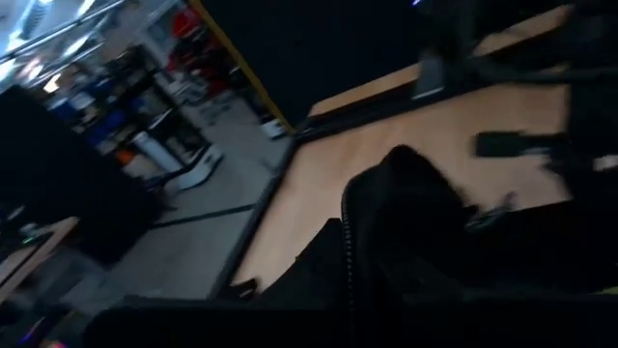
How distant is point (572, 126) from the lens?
23.9cm

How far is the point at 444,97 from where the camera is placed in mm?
555

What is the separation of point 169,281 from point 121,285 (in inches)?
19.81

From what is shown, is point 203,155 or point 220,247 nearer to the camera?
point 220,247

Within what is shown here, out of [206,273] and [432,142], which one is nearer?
[432,142]

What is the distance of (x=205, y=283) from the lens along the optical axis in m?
2.293

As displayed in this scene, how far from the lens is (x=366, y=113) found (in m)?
0.649

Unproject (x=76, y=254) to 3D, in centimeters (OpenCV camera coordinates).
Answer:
(-185.5, 60.8, 244.4)

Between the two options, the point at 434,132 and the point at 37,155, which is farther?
the point at 37,155

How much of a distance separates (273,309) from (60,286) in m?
3.142

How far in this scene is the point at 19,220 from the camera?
7.326 ft

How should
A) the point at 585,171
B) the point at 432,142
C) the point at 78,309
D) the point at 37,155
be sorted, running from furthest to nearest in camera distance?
the point at 37,155, the point at 78,309, the point at 432,142, the point at 585,171

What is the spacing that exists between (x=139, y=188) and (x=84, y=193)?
0.514 m

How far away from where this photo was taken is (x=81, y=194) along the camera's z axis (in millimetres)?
3053

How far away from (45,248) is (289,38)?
1.958 metres

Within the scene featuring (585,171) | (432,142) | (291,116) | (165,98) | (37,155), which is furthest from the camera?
(165,98)

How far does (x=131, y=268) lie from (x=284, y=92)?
105.35 inches

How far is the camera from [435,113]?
547mm

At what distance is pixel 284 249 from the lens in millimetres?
514

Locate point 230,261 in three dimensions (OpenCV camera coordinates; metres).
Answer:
(-0.145, 0.150, 0.559)

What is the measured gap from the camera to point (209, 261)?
248.7cm

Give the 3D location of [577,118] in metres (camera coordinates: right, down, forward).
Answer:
(0.202, -0.045, 0.234)

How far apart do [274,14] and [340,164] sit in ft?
3.205
